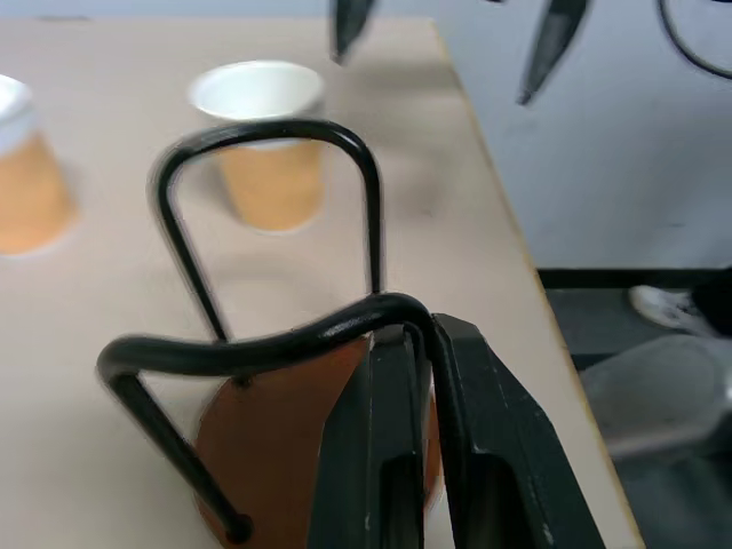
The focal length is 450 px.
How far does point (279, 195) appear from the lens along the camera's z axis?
0.261m

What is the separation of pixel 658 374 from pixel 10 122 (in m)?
0.447

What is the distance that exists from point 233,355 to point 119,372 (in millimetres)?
29

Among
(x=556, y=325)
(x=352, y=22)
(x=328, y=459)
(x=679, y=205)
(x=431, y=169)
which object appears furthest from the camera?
(x=679, y=205)

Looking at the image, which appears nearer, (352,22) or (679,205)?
(352,22)

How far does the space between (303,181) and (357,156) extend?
0.469 feet

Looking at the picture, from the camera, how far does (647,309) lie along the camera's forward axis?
110.7 cm

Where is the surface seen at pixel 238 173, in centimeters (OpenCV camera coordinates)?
(-7.2, -5.8, 25.2)

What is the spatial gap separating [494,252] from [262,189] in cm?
14.0

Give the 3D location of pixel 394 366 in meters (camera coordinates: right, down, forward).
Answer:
(0.005, 0.015, 0.075)

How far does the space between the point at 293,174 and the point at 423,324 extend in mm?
191

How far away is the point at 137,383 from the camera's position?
0.096 meters

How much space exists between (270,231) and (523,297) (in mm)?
151

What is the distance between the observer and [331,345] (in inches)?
3.01

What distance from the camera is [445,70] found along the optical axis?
0.426 m

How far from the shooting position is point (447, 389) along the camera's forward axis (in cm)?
7.1

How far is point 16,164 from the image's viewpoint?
22.9 centimetres

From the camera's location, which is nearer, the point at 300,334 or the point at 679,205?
the point at 300,334

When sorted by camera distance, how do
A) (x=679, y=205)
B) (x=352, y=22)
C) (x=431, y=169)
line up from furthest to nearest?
(x=679, y=205) > (x=431, y=169) > (x=352, y=22)

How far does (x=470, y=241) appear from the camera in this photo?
0.890ft

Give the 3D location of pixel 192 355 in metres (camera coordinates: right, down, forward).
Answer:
(-0.029, 0.013, 0.075)

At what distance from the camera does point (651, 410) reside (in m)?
0.335

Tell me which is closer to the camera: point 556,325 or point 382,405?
point 382,405
